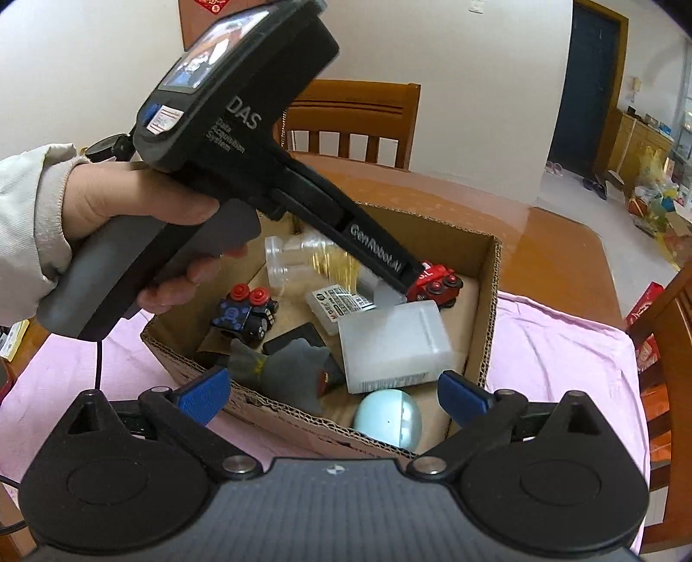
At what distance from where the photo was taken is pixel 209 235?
0.482ft

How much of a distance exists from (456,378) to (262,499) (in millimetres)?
94

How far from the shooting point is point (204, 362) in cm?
27.6

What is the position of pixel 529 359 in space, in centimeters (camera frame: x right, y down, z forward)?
(19.9, 6.4, 28.1)

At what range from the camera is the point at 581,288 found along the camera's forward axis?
0.35 m

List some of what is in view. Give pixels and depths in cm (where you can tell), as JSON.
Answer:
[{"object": "barcode packet", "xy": [341, 302], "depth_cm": 30.6}, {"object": "black toy car", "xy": [246, 311], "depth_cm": 28.1}, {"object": "grey toy", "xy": [286, 368], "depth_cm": 22.3}, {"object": "clear empty jar", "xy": [290, 260]}, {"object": "white plastic case", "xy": [389, 346], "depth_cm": 23.6}]

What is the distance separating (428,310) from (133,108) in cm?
146.3

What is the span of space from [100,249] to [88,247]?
0.01 metres

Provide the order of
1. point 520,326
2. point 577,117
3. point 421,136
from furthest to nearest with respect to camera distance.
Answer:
point 577,117 > point 421,136 > point 520,326

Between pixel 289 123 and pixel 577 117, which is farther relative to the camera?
pixel 577 117

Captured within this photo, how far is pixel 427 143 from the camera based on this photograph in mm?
1863

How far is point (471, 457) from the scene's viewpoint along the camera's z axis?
59mm

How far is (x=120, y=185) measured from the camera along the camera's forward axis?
0.342 ft

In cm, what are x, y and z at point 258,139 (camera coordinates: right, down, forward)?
(-2.8, -5.9, 10.8)

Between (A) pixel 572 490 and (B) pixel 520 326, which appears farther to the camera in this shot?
(B) pixel 520 326

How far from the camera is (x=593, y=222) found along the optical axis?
1847 millimetres

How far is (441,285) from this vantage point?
30.1 cm

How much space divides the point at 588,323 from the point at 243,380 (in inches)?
15.21
